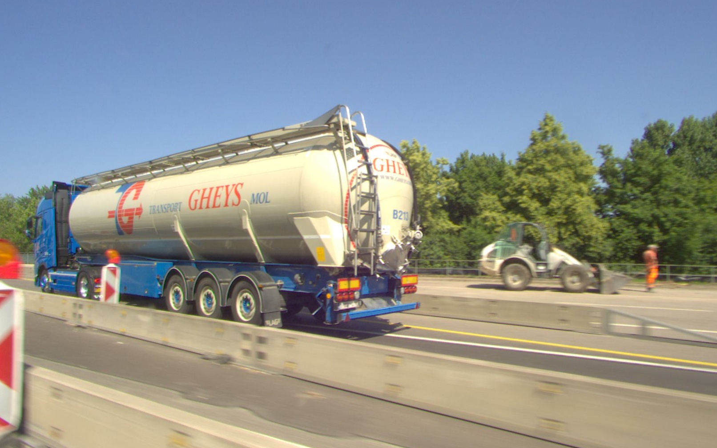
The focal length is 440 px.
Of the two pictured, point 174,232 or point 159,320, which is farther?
point 174,232

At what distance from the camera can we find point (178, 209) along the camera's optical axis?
10166 millimetres

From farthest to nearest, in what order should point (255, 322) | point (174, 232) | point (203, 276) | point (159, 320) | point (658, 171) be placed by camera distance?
point (658, 171), point (174, 232), point (203, 276), point (255, 322), point (159, 320)

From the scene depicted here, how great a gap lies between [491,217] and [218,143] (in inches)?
867

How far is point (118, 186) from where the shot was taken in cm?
1276

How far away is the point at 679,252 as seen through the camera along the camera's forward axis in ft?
80.2

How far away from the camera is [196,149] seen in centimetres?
1003

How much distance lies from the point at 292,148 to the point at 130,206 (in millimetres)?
6015

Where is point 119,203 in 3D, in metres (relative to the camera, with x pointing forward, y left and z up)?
(12.22, 6.60, 0.53)

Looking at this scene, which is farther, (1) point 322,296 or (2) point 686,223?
(2) point 686,223

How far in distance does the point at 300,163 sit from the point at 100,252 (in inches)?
380

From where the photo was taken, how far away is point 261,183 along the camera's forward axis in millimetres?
8327

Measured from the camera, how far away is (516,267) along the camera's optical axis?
16948mm

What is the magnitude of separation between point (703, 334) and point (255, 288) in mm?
8751

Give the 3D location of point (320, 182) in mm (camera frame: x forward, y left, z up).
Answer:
(7329, 624, 665)

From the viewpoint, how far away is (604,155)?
102ft

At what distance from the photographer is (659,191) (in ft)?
90.4

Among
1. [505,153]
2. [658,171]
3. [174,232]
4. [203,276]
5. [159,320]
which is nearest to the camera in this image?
[159,320]

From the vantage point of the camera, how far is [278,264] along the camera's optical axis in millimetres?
8687

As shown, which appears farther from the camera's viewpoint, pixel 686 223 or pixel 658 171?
pixel 658 171

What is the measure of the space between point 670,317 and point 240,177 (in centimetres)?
1046

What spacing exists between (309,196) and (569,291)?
41.8 feet

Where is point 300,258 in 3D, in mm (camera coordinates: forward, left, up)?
(8553, 1129, -654)
